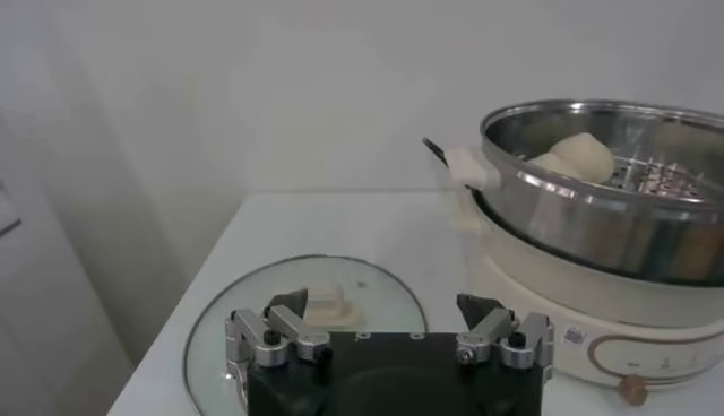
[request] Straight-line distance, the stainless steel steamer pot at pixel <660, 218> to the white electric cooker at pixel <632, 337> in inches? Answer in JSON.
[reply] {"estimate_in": 5.1}
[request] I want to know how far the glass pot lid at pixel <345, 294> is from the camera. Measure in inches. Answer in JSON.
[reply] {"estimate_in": 19.8}
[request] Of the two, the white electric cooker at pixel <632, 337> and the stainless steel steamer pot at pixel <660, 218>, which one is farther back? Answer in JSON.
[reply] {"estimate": "white electric cooker"}
